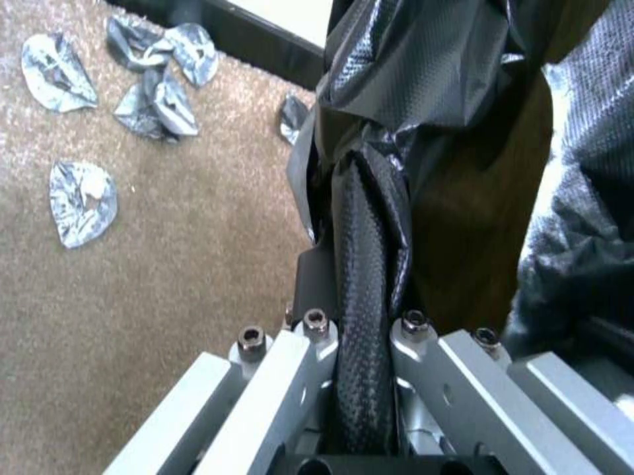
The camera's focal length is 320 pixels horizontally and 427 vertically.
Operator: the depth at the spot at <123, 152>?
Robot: 29.9 cm
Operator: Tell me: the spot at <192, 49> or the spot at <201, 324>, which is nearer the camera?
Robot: the spot at <201, 324>
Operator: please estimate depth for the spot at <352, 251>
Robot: 11.3 cm
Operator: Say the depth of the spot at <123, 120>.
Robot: 30.6 cm
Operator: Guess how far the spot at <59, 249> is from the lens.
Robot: 25.5 cm
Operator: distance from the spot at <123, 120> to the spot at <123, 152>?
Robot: 2.6 cm
